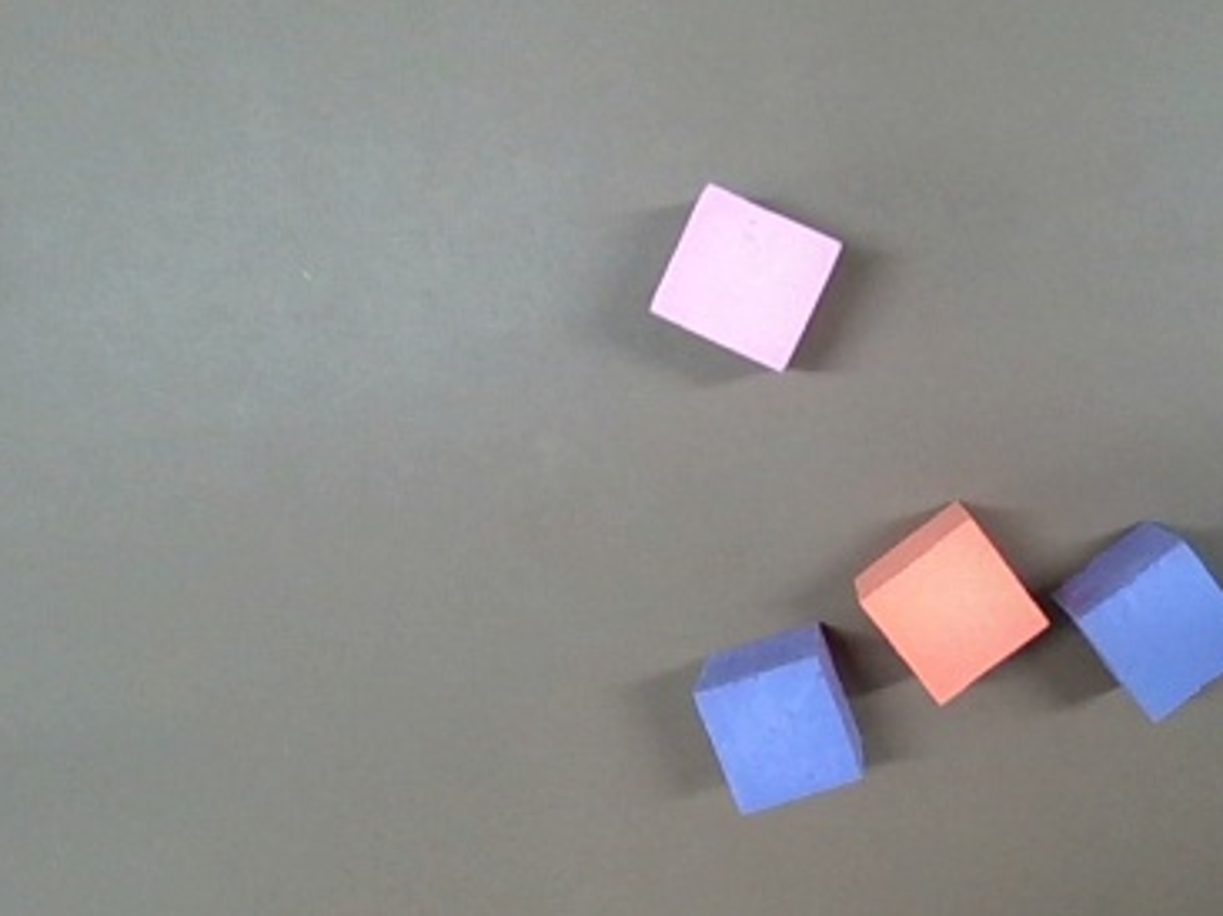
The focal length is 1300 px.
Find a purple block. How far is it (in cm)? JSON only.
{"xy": [780, 723], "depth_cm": 57.9}
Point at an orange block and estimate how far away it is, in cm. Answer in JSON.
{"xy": [943, 596], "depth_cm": 57.2}
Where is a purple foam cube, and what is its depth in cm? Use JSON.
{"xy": [1144, 603], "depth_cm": 57.1}
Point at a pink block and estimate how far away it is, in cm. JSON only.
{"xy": [743, 285], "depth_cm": 55.0}
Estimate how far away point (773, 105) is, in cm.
59.7
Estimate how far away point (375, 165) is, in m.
0.604
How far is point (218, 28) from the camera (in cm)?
59.5
